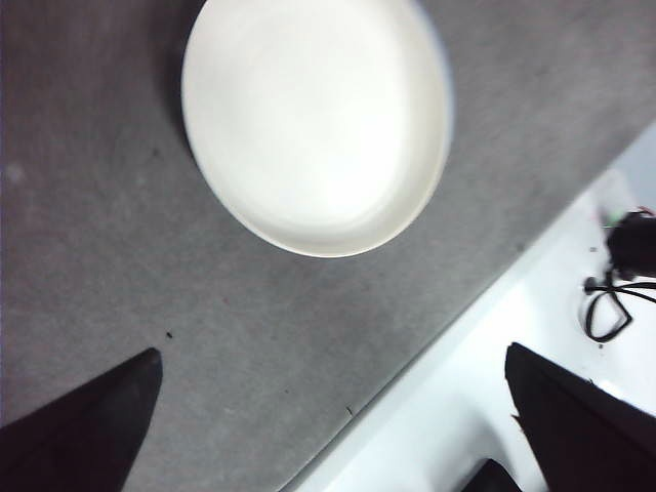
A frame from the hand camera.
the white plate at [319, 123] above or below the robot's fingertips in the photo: above
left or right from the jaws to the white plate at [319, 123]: left
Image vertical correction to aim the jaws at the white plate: up
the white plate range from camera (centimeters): 35
